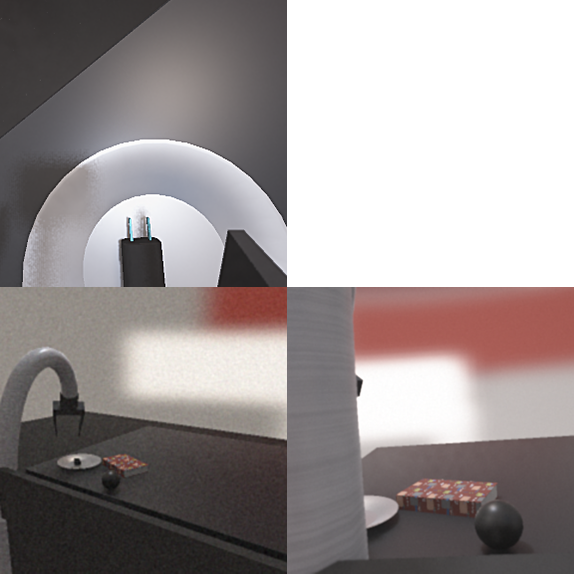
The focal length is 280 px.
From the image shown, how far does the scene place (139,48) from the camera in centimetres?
23.6

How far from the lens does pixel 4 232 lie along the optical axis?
0.656 feet

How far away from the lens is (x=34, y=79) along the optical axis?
1026 mm

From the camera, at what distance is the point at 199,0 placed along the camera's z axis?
0.819ft

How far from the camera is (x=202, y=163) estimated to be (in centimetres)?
21.3

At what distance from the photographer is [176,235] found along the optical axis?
0.22 meters

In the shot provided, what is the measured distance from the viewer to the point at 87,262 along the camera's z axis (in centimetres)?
20.3

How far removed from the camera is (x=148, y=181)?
0.702 feet

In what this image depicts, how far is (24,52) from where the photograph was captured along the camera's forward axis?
1034mm
